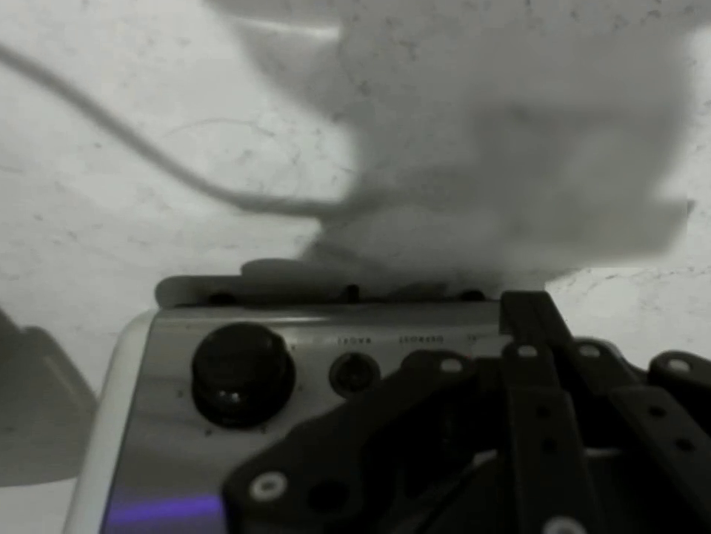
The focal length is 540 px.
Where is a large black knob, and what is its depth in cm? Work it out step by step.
Location: (241, 364)
Endpoints: (243, 322), (243, 426)
Apparent span = 426 − 322 = 104 px
Actual span ≈ 3.1 cm
Depth = focal length × actual span / apparent span = 540 × 3.1 / 104 = 16.1 cm
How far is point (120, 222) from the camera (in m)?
0.171
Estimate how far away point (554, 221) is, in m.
0.193
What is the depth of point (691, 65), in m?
0.147
